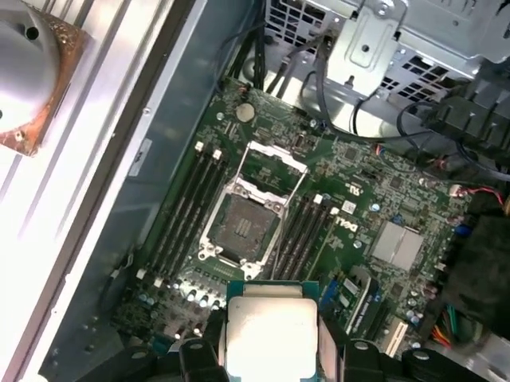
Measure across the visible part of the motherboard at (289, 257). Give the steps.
Real size ≈ 30.7 cm
Endpoints: (165, 199), (420, 320)
Apparent size = √((420 - 165)² + (320 - 199)²) = 282 px
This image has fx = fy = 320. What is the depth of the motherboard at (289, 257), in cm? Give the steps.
Depth = focal length · real size / apparent size = 320 · 30.7 / 282 = 34.8 cm
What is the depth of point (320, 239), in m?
0.344
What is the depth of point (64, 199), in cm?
36.4
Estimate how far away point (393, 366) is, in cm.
10.7
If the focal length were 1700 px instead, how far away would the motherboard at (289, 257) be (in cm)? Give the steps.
Depth = focal length · real size / apparent size = 1700 · 30.7 / 282 = 185.1 cm
